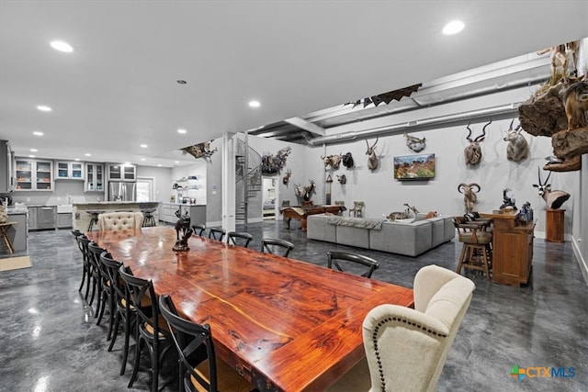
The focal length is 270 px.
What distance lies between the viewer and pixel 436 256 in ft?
17.6

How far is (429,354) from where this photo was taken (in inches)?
30.3

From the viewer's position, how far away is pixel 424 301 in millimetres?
1274

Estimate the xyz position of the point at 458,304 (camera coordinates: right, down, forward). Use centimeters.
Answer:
(54, 36, 89)

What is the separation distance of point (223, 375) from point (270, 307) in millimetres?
365

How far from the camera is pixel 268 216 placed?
483 inches

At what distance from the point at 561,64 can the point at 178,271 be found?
462 cm

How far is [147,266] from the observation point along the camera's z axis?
222cm

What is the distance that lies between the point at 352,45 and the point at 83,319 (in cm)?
371

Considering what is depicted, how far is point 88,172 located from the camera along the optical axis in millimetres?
10320

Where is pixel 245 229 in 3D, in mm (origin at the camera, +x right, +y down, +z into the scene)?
(-1615, 1138, 9031)

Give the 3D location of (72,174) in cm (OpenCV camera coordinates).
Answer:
(-816, -78, 992)

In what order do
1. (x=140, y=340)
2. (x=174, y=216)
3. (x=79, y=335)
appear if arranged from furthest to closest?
(x=174, y=216) > (x=79, y=335) > (x=140, y=340)

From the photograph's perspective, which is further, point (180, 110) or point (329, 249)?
point (329, 249)

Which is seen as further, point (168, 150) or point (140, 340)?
point (168, 150)

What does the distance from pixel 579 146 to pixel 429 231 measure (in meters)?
3.41

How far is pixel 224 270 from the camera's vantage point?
2092mm

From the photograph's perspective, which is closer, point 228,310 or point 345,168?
point 228,310

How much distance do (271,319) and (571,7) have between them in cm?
267

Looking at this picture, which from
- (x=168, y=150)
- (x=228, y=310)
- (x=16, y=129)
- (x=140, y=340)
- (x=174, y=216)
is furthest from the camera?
(x=174, y=216)

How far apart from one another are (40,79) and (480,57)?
4.47 metres

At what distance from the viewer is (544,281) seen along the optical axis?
382cm

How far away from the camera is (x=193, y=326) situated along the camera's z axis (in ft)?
3.38
